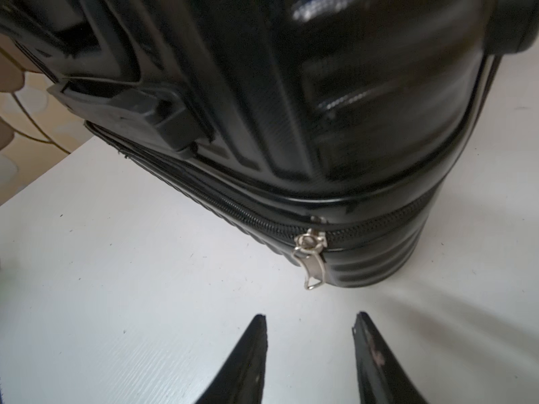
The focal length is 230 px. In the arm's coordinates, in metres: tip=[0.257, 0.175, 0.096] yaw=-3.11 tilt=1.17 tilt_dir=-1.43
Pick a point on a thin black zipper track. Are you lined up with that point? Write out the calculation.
Thin black zipper track: at (271, 225)
Spot straight below the gripper: (341, 360)
Error right in the picture ≈ -0.019 m
Error up in the picture ≈ 0.044 m
Picture right, in the arm's axes = (cos(yaw), sin(yaw)) = (cos(-3.11), sin(-3.11)) = (-1.000, -0.032)
Picture up, in the arm's axes = (-sin(yaw), cos(yaw)) = (0.032, -1.000)
Move = error right × picture right + error up × picture up = -0.019 × (-1.000, -0.032) + 0.044 × (0.032, -1.000) = (0.020, -0.043) m
Goal = tip + move = (0.257, 0.175) + (0.020, -0.043) = (0.277, 0.132) m
Distance to move = √(0.020² + (-0.043)²) = 0.047 m
Lined up (within 0.02 m)? 0.047 ≥ 0.02, so no
